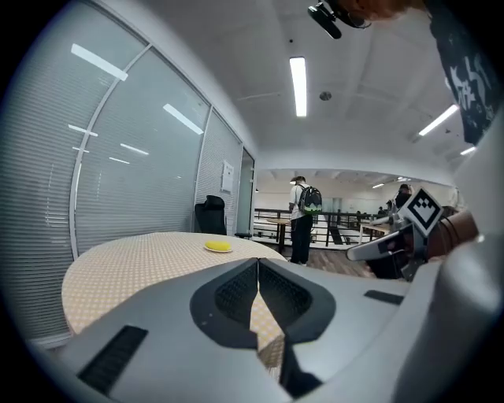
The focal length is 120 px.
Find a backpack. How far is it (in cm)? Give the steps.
Pixel: (310, 201)
Edges: (309, 214), (310, 186)
Size in the image = √((310 - 309)² + (214 - 186)²) = 28 px
True size ≈ 45.0 cm
Depth = focal length × true size / size in the image = 120 × 45.0 / 28 = 192.9 cm
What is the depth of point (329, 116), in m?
2.437
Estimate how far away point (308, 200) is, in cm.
178.4
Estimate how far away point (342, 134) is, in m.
2.495
